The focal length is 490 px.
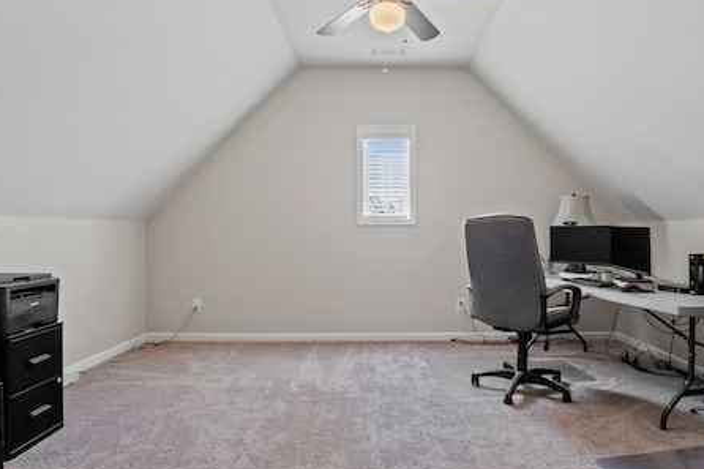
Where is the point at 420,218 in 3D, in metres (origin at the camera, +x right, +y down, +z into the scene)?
(0.68, -0.15, 4.71)

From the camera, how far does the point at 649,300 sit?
8.46 feet

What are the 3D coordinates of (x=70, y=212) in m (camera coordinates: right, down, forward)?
(-1.98, -0.15, 3.69)

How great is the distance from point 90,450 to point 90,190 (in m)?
1.86

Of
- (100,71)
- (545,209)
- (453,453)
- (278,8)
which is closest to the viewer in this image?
(453,453)

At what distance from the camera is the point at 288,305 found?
478 centimetres

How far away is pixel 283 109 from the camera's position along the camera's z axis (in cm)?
481

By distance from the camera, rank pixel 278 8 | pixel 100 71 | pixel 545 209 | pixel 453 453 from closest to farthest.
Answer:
1. pixel 453 453
2. pixel 100 71
3. pixel 278 8
4. pixel 545 209

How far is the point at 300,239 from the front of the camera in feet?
15.7

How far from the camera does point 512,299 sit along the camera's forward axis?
115 inches

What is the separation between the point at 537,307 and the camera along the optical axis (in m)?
2.83

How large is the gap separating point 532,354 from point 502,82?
7.91 ft

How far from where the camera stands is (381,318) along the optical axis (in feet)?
15.5

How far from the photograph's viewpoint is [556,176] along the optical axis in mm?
4648

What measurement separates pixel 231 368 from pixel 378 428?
1.65 m

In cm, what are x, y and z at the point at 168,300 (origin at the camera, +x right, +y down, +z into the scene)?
(-174, 64, 485)

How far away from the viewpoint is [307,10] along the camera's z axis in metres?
3.57

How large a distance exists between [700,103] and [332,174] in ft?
10.1

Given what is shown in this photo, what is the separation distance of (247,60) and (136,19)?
127cm

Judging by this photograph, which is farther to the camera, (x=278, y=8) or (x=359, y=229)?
(x=359, y=229)

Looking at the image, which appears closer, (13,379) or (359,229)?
(13,379)

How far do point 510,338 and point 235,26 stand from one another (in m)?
3.49
